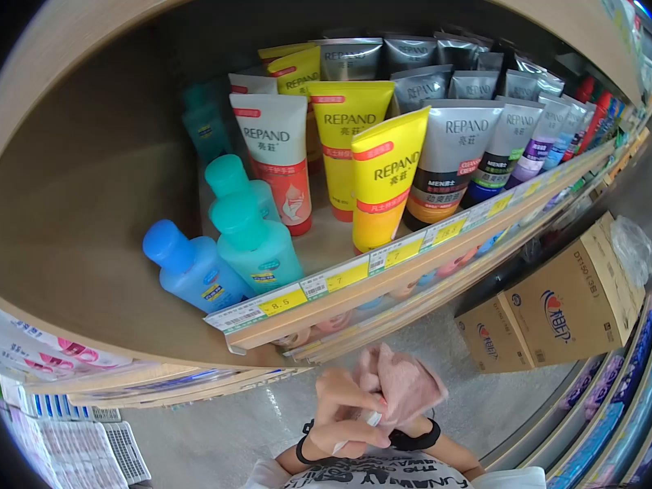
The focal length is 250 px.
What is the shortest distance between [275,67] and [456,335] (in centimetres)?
160.5

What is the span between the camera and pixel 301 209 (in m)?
0.205

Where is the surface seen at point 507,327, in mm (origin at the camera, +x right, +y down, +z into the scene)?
(854, 404, 910)

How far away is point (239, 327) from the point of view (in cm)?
19.3

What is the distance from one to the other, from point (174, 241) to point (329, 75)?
23.4 cm

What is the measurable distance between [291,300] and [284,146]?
11.5 centimetres

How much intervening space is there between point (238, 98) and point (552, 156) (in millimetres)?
376

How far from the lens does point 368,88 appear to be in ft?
0.438

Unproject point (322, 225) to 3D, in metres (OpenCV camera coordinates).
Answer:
(-0.003, -0.019, 0.243)

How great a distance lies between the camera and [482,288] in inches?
61.40

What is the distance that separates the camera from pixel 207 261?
0.450 ft

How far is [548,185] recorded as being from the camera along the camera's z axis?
24.5cm

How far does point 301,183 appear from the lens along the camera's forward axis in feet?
0.595

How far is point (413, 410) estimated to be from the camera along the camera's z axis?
233 millimetres

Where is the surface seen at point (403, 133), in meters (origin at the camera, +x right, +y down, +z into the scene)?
(0.039, -0.057, 0.115)

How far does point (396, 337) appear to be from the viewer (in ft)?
4.533
